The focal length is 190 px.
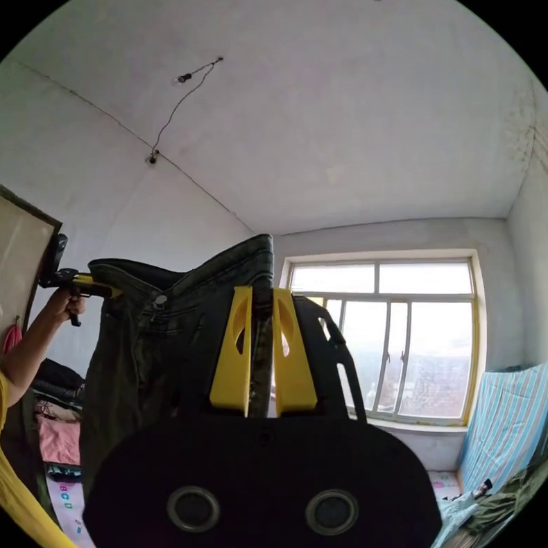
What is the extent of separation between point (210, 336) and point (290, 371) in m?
0.04

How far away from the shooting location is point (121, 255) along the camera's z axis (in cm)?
169.2

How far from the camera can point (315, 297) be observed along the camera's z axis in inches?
116.78

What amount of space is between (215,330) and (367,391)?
282.4cm

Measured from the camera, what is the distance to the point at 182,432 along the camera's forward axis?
39 millimetres

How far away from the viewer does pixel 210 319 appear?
0.09 metres

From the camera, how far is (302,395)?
2.32 inches

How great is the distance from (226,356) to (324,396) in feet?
0.13

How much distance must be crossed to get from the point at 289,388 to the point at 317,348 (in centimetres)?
2.2

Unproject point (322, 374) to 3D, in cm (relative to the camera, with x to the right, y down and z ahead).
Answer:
(1.9, 3.7, 6.6)

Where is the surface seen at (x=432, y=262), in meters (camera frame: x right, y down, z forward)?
(2.264, -0.191, 2.262)

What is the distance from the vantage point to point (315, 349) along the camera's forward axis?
76 millimetres

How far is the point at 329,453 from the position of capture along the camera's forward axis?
0.123 ft

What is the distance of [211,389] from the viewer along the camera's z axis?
58mm

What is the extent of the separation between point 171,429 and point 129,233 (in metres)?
2.39

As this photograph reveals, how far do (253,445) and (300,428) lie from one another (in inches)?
0.55

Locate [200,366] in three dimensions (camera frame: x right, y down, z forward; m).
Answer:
(-0.027, 0.035, 0.065)

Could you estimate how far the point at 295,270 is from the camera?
341.5 cm
